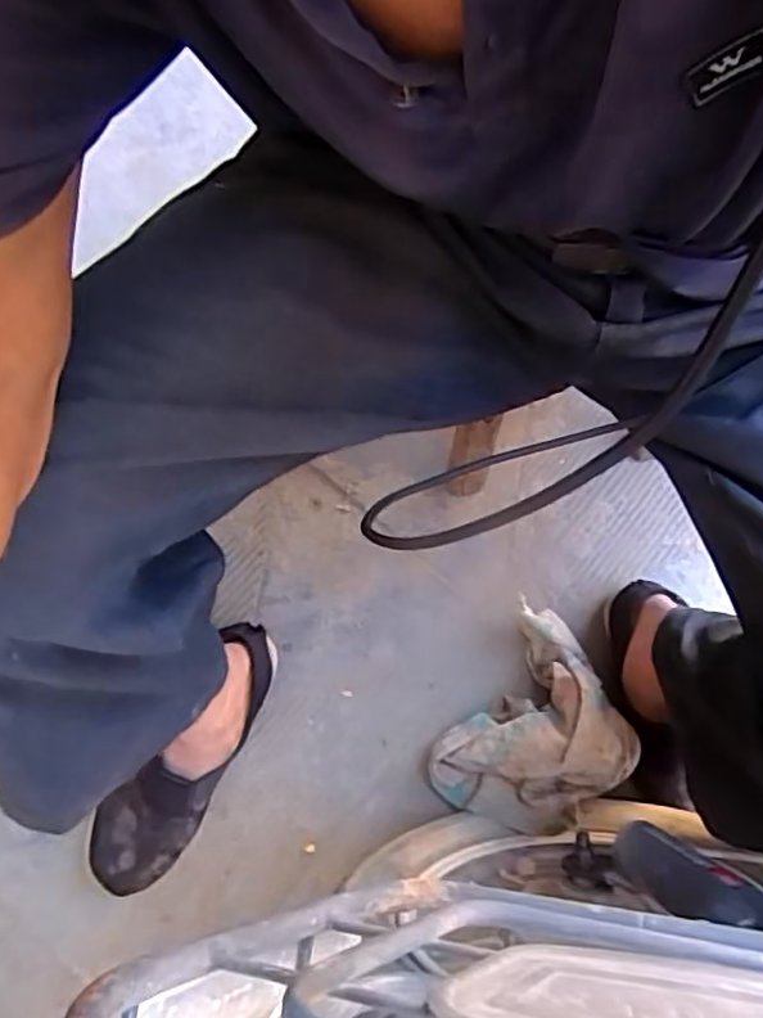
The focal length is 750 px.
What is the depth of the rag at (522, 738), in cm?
69.9
